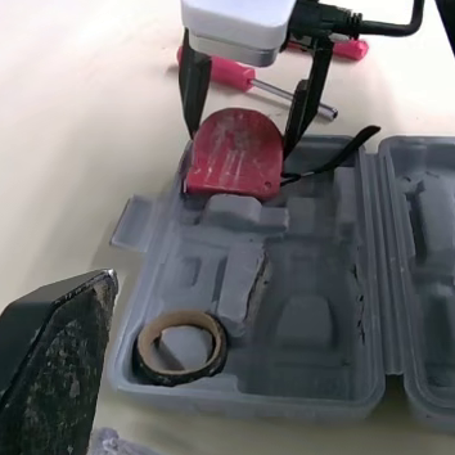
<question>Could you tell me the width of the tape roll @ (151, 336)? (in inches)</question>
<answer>1.6 in.</answer>
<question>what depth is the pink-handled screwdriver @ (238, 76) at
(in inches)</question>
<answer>16.6 in.</answer>
